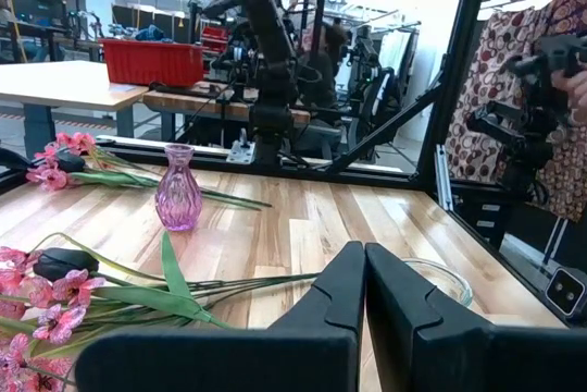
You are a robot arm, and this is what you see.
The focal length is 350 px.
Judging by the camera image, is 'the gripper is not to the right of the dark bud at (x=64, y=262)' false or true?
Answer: false
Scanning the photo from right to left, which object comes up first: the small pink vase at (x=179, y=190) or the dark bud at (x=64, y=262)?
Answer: the small pink vase
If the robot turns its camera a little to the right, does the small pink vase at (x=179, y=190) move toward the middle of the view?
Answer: no
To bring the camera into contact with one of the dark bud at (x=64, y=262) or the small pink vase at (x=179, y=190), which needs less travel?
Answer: the dark bud
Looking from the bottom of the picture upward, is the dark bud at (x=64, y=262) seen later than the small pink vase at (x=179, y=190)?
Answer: no
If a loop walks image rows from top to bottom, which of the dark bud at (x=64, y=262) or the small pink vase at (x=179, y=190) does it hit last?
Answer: the dark bud
